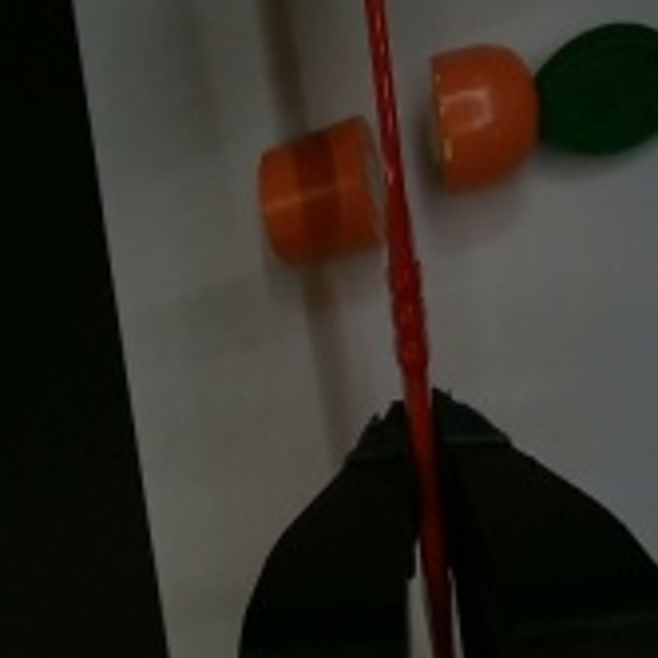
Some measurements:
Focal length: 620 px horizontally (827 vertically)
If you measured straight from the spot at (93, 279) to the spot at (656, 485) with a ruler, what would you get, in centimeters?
roughly 24.7 centimeters

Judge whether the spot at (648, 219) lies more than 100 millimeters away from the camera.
Yes.

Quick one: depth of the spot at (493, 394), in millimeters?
That's 236 millimeters.

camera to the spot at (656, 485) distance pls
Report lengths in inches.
The spot at (656, 485) sits about 8.5 inches away.

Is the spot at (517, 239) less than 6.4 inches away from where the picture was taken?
No.

